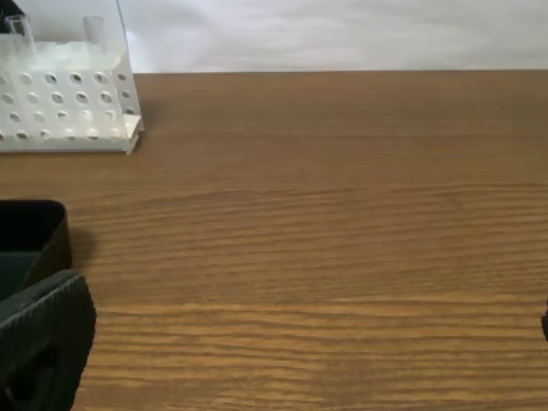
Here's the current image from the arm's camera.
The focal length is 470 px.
lateral correction for the rack at (25,111): left
